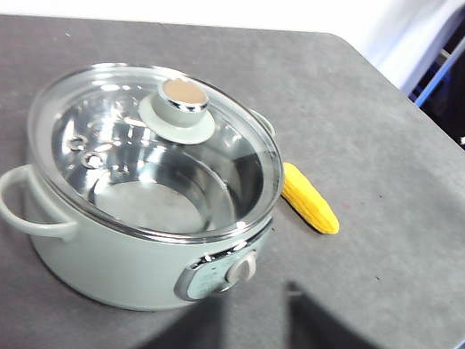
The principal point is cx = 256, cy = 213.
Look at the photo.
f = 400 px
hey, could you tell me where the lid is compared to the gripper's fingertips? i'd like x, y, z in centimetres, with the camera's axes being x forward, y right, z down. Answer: (33.6, -12.4, -10.1)
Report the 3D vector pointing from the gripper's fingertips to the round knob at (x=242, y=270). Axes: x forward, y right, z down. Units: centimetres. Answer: (25.5, -1.3, 2.8)
